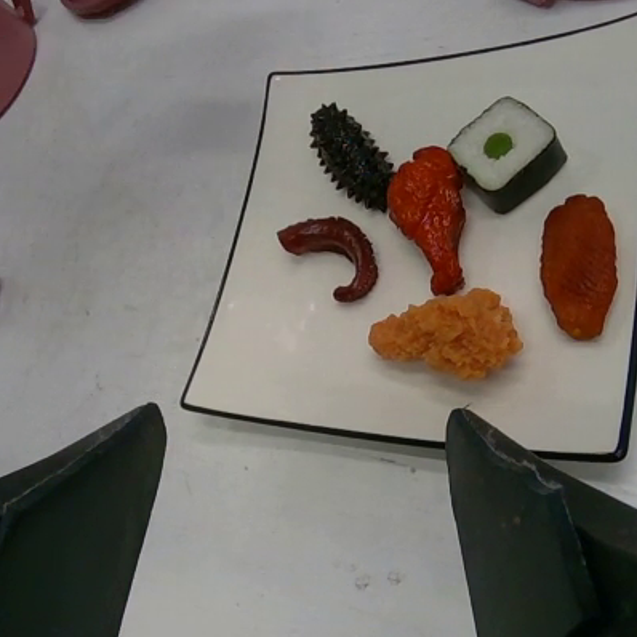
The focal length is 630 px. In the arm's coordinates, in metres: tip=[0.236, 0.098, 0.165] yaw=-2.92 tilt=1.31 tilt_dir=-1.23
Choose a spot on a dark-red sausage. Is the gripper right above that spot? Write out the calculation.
Dark-red sausage: at (332, 234)
Spot straight below the gripper: (457, 513)
Error right in the image: about -0.050 m
Error up in the image: about 0.141 m
Image right, in the arm's axes = (cos(yaw), sin(yaw)) = (cos(-2.92), sin(-2.92)) = (-0.976, -0.220)
Image up, in the arm's axes = (-sin(yaw), cos(yaw)) = (0.220, -0.976)
Move = error right * image right + error up * image up = -0.050 * (-0.976, -0.220) + 0.141 * (0.220, -0.976) = (0.080, -0.127) m
New position = tip + move = (0.236, 0.098) + (0.080, -0.127) = (0.316, -0.029) m
Length of the move = sqrt(0.080^2 + (-0.127)^2) = 0.150 m
Lined up (within 0.02 m)? 0.150 >= 0.02, so no
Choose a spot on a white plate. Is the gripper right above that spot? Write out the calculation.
White plate: at (285, 357)
Spot straight below the gripper: (457, 513)
Error right in the image: about -0.081 m
Error up in the image: about 0.081 m
Image right, in the arm's axes = (cos(yaw), sin(yaw)) = (cos(-2.92), sin(-2.92)) = (-0.976, -0.220)
Image up, in the arm's axes = (-sin(yaw), cos(yaw)) = (0.220, -0.976)
Move = error right * image right + error up * image up = -0.081 * (-0.976, -0.220) + 0.081 * (0.220, -0.976) = (0.097, -0.061) m
New position = tip + move = (0.236, 0.098) + (0.097, -0.061) = (0.333, 0.037) m
Length of the move = sqrt(0.097^2 + (-0.061)^2) = 0.115 m
Lined up (within 0.02 m)? 0.115 >= 0.02, so no
